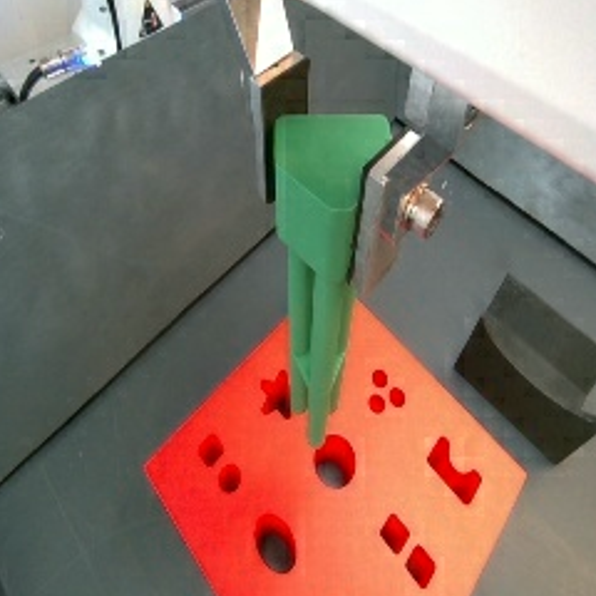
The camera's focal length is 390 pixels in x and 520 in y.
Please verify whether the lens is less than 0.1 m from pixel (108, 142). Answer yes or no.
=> No.
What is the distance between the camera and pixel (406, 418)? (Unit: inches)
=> Approx. 14 in.
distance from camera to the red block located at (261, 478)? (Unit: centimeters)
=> Approx. 32 cm.
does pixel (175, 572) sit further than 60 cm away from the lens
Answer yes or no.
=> No.
